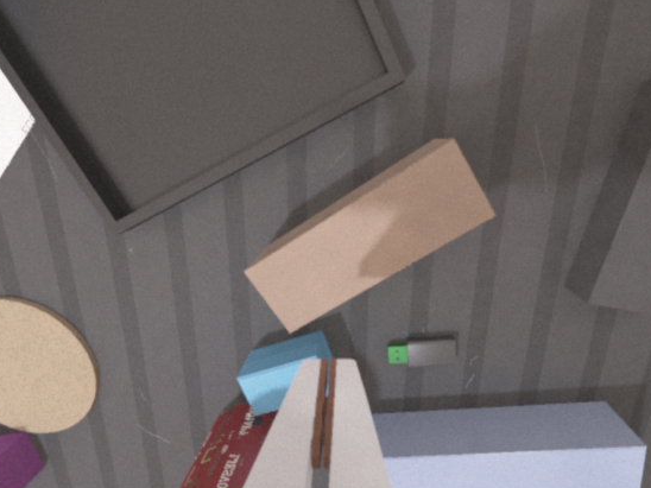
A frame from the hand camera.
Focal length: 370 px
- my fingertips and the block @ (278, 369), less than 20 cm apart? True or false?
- True
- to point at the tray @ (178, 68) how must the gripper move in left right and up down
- 8.3 cm to the left, then 10.2 cm up
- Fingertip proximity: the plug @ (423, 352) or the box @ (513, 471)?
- The plug
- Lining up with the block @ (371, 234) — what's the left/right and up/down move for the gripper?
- 1.7 cm to the right, then 3.3 cm up
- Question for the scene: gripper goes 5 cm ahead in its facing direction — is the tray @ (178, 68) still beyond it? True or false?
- True
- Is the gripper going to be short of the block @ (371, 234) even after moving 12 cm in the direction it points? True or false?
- False
